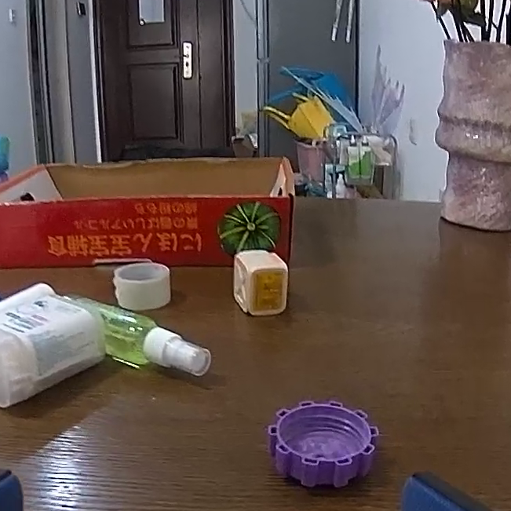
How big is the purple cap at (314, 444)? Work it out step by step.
True size ≈ 5.4 cm
Endpoints: (268, 444), (377, 444)
Apparent size = 377 - 268 = 109 px
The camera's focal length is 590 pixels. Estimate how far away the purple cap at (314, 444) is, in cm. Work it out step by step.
Distance = focal length × true size / apparent size = 590 × 5.4 / 109 = 29.2 cm
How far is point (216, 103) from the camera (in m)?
4.632
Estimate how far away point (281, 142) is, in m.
3.114
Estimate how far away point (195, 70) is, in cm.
452.5
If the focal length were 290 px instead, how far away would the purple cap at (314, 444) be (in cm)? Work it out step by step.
Distance = focal length × true size / apparent size = 290 × 5.4 / 109 = 14.4 cm
